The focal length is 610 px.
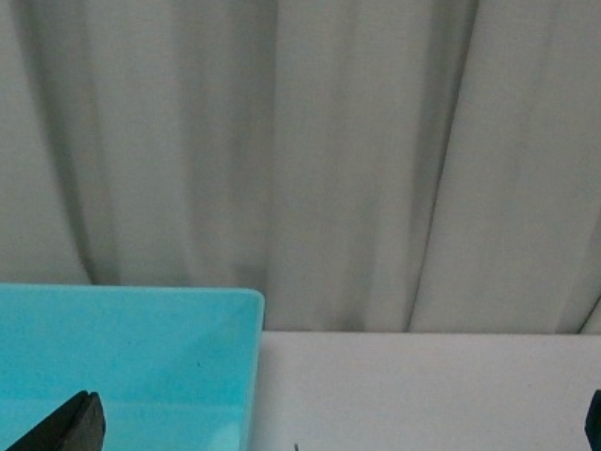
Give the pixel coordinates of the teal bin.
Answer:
(87, 342)

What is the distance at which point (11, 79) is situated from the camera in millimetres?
408

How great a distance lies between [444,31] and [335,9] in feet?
0.27

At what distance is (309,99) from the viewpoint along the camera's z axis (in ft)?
1.36

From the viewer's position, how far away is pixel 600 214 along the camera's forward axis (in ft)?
1.57

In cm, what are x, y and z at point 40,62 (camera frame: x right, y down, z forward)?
(-18.0, -11.2, 41.8)

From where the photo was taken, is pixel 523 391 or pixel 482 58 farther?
pixel 523 391

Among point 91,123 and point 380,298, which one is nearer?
point 91,123

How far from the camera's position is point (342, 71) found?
1.338ft

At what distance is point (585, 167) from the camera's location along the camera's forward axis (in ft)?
1.46

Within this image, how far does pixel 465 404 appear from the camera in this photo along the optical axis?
46.1 centimetres

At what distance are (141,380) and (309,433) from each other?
5.08 inches

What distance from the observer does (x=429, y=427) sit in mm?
439

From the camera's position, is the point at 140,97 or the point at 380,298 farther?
the point at 380,298

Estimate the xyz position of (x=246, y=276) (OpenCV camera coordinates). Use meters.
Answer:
(-0.046, 0.043, 0.510)

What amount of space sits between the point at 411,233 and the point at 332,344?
11.8 centimetres

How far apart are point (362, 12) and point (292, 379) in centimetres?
27.4

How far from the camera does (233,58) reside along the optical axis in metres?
0.42
